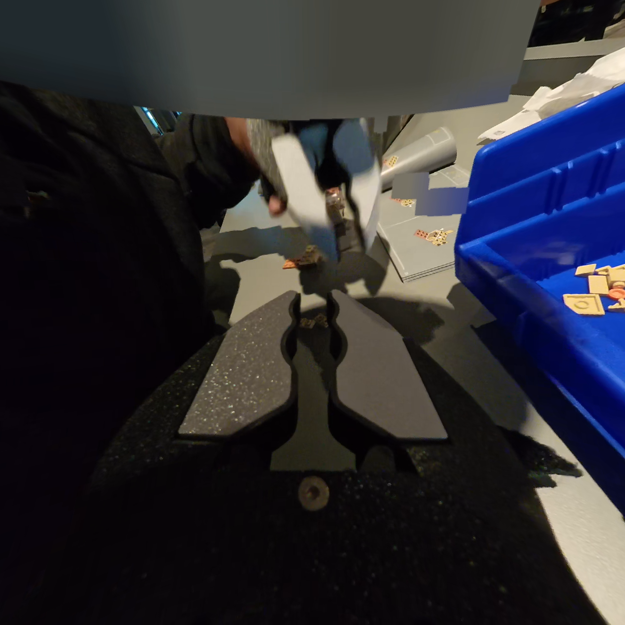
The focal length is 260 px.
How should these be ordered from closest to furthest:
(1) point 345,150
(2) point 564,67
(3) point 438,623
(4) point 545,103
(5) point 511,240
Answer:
1. (3) point 438,623
2. (5) point 511,240
3. (1) point 345,150
4. (4) point 545,103
5. (2) point 564,67

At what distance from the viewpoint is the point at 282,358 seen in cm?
8.5

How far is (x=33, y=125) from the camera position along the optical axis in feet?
0.524

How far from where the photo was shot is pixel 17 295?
0.434ft

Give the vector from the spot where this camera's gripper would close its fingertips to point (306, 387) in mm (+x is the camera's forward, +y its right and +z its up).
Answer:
(54, -5, -66)

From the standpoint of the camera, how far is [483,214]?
15.3cm

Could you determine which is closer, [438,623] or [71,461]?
[438,623]

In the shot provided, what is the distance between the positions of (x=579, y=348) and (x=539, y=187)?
0.096m

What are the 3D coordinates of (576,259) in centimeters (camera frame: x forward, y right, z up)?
(17.6, 17.7, 3.6)

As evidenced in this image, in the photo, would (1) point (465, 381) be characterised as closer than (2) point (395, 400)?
No

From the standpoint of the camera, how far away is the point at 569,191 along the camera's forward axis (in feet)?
0.489

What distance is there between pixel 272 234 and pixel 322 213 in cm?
24.2

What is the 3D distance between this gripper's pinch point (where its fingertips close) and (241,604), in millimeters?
119

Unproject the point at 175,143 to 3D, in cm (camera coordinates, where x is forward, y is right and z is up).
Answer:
(28.7, -15.0, 18.5)

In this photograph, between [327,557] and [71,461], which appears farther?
[71,461]

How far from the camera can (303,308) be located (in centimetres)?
26.3

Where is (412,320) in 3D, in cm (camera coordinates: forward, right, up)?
(20.5, 7.8, -0.6)

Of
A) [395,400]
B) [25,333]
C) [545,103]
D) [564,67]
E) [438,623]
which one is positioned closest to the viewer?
[438,623]

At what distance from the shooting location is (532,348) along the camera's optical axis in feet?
0.413

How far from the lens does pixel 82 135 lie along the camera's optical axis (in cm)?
18.2

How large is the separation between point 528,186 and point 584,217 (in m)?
0.048

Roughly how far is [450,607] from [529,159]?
0.600ft

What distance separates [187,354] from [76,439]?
0.113 m

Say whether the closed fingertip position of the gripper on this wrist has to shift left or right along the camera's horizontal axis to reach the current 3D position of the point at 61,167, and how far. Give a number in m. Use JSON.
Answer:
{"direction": "left", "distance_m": 0.159}

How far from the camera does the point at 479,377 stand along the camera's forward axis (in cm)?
15.8

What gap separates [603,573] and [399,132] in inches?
24.28

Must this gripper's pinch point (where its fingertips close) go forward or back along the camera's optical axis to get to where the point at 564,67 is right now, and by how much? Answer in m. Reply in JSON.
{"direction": "forward", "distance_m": 0.292}
